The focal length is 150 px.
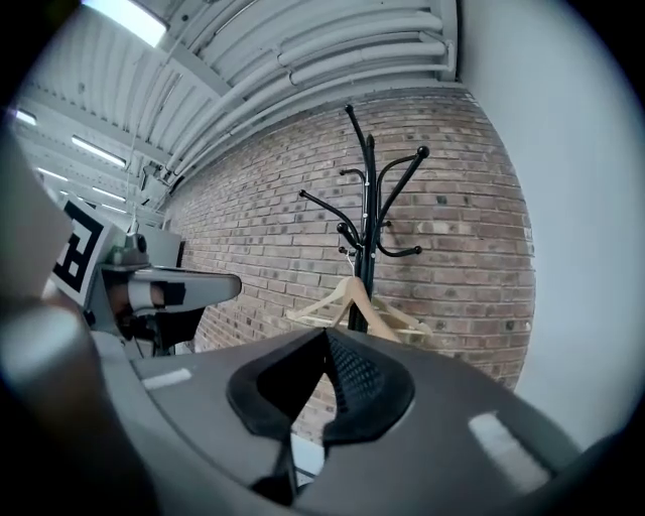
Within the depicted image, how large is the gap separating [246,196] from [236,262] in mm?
463

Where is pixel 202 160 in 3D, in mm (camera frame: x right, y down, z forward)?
(-1694, -1306, 1552)

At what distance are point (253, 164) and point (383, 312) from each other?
50.18 inches

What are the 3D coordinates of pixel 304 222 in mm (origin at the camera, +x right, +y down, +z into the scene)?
(-97, -158, 707)

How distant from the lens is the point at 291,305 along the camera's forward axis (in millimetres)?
660

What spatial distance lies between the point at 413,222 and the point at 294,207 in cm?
55.1

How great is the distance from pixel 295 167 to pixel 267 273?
2.023 ft

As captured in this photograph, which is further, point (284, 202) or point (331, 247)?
point (284, 202)

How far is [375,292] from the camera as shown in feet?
1.733

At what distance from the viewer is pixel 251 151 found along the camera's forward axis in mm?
1072

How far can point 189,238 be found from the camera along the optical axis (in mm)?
1279

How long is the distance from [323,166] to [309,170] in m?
0.076

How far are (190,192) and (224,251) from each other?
4.997 feet

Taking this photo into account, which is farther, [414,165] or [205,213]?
[205,213]

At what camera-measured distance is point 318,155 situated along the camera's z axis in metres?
0.754

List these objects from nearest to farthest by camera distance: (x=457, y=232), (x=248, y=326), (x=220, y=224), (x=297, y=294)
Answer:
(x=457, y=232)
(x=297, y=294)
(x=248, y=326)
(x=220, y=224)

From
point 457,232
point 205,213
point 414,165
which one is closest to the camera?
point 414,165

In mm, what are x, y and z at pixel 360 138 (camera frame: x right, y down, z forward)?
(92, -311, 341)

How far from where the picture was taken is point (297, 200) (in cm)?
74.9

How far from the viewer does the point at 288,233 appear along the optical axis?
2.406 ft

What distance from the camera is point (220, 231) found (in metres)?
1.013

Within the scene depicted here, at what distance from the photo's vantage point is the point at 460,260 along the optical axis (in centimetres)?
42.6

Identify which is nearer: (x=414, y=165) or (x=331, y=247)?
(x=414, y=165)
